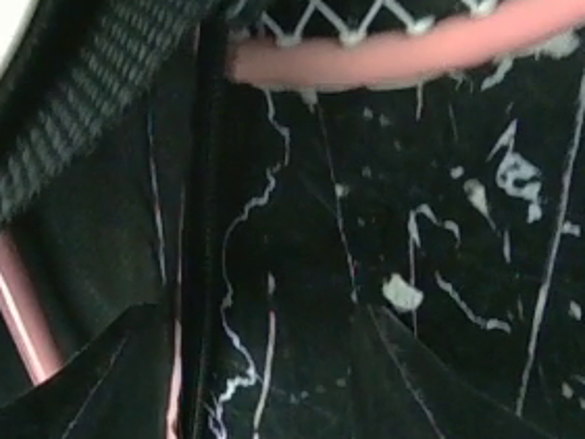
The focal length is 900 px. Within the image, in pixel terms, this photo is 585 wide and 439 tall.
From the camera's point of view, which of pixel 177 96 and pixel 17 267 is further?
pixel 17 267

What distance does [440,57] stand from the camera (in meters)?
0.121

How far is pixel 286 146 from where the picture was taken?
0.147 m

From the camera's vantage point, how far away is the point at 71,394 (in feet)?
0.335

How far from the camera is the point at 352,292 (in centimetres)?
15.2

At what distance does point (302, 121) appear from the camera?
0.144 meters

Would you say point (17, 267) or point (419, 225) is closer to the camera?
point (419, 225)

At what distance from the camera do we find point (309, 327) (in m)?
0.161

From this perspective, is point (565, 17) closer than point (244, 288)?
Yes

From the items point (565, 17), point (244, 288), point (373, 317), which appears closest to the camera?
point (565, 17)

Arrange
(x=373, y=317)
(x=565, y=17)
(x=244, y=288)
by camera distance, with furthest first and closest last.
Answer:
(x=244, y=288) → (x=373, y=317) → (x=565, y=17)

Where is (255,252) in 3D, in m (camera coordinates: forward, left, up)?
(0.161, 0.007, -0.006)

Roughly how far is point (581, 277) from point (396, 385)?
0.036 m

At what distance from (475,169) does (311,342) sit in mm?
49

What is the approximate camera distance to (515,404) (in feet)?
0.465

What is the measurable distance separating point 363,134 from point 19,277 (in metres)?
0.076

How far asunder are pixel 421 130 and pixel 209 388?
0.078m

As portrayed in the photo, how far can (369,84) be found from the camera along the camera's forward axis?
131mm

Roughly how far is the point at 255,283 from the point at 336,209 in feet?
0.085

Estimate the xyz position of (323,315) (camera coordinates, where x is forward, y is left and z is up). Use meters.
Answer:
(0.157, -0.005, -0.017)

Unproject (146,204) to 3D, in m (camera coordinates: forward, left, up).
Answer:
(0.164, 0.027, 0.003)

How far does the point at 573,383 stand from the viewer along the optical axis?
0.135 meters

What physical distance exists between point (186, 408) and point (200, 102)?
72mm
